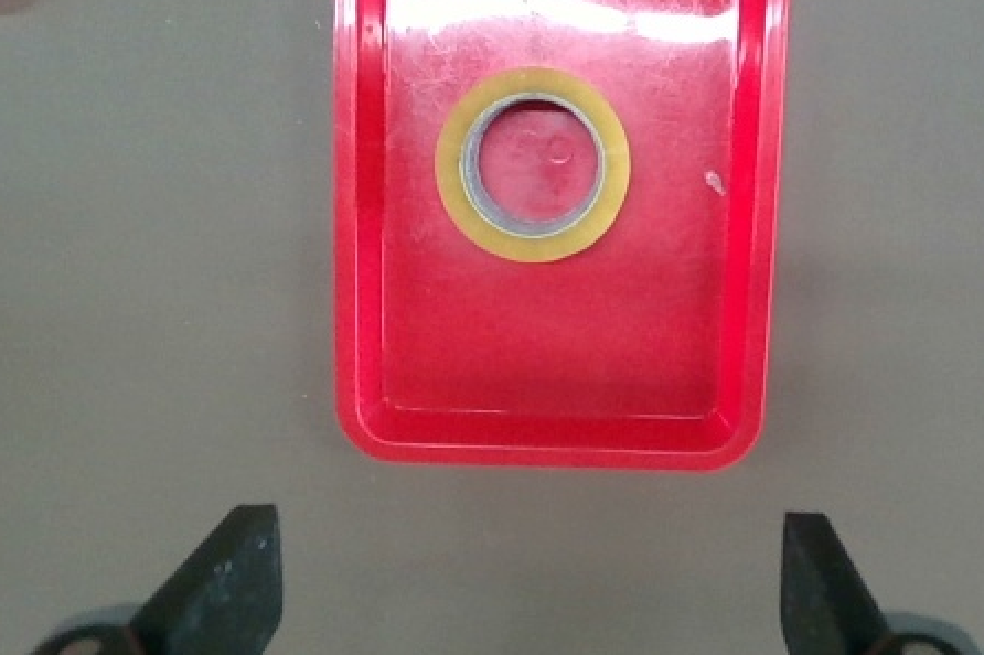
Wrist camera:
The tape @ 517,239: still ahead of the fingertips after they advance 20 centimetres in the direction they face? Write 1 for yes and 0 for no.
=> 1
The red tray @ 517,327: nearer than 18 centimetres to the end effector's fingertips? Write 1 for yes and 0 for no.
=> 0
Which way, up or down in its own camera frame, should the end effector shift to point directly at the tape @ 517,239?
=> up
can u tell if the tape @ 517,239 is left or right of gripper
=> left
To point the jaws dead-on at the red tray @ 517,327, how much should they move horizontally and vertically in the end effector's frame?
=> 3.5 centimetres to the left, 5.3 centimetres down
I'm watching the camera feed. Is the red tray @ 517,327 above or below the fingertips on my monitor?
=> above
